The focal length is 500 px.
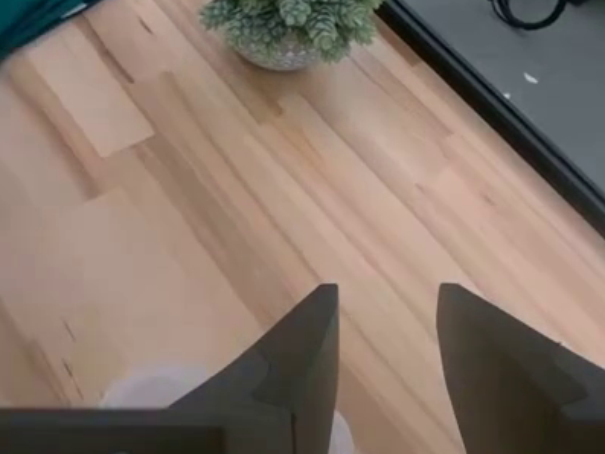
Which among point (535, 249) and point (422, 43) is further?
point (422, 43)

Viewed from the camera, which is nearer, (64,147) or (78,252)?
(78,252)

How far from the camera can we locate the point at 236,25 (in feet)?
1.16

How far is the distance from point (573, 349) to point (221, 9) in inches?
14.00

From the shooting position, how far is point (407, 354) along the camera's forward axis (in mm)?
329

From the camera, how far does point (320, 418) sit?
0.08m

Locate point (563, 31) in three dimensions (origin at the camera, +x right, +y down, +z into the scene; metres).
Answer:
(1.081, -0.813, 1.937)

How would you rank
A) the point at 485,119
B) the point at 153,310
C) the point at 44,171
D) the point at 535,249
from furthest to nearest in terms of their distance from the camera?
the point at 485,119
the point at 535,249
the point at 44,171
the point at 153,310

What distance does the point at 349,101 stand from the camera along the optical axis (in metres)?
0.42

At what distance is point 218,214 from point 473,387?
0.942 ft

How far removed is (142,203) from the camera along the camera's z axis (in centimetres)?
34.9

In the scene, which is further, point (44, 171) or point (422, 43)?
point (422, 43)

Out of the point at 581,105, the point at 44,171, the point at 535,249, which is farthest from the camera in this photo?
the point at 581,105

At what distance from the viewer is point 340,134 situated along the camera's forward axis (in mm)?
405

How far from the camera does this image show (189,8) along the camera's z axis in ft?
1.46

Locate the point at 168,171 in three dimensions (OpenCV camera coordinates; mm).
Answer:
(-95, -40, 364)

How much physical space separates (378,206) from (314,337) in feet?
1.01

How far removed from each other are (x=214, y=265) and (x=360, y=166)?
140mm

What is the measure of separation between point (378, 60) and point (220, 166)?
191 millimetres

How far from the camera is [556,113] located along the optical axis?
1701mm

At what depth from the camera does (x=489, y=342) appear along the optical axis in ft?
0.25

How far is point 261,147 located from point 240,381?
1.091ft

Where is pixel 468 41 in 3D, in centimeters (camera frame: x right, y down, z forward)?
(62.8, -70.0, 180.3)
